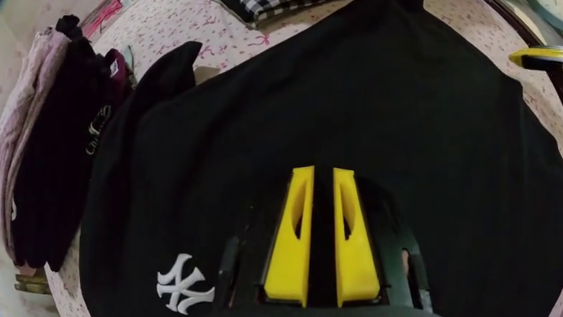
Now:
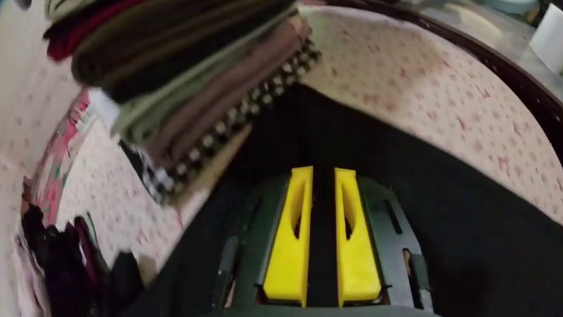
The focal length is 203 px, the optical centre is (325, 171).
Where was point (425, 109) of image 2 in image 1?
[483, 41]
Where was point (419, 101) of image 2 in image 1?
[479, 36]
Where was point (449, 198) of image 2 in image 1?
[499, 93]
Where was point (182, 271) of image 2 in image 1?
[260, 70]
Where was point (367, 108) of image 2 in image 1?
[444, 22]
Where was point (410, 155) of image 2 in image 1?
[473, 57]
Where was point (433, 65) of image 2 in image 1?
[490, 24]
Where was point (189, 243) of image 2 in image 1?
[277, 51]
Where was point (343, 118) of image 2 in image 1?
[427, 19]
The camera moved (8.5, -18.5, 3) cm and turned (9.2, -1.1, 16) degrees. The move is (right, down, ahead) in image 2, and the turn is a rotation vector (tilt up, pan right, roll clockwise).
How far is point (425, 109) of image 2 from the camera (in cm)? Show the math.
In image 1: (483, 41)
Lens distortion: too large to triangulate
Estimated depth ≈ 27.7 cm
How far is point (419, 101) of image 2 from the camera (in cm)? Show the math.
In image 1: (479, 36)
Lens distortion: too large to triangulate
Estimated depth ≈ 28.4 cm
